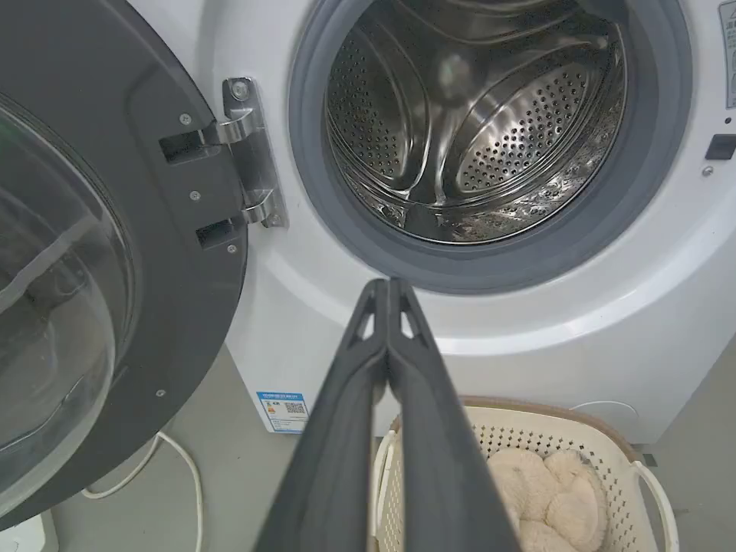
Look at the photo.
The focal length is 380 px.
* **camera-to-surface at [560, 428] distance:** 473 millimeters
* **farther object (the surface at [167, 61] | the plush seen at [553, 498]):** the plush seen at [553, 498]
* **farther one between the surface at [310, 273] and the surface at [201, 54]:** the surface at [310, 273]
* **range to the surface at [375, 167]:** 442 millimeters
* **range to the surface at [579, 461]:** 469 millimeters
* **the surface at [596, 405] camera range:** 480 millimeters
